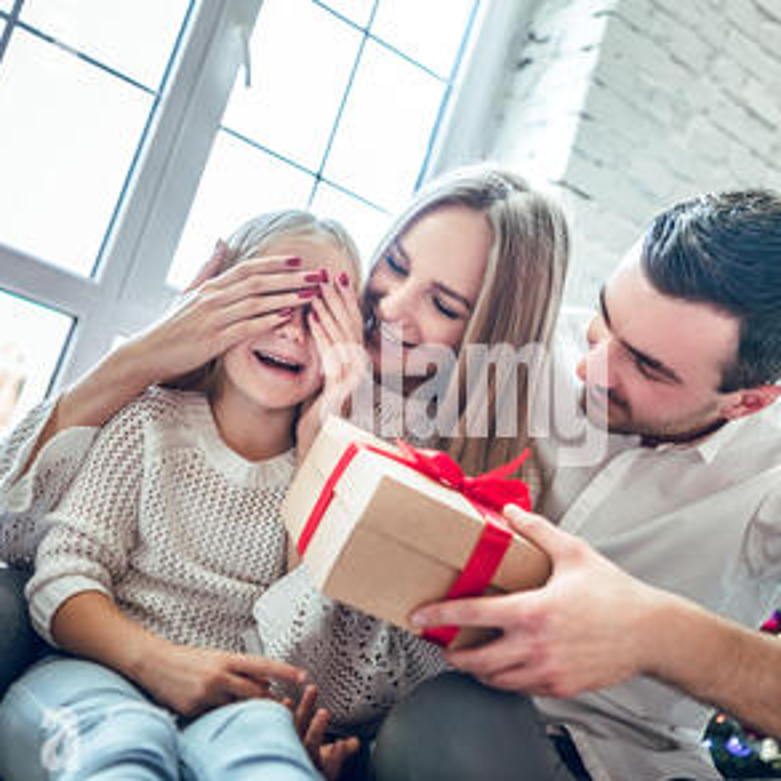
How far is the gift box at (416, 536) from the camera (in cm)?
77.1
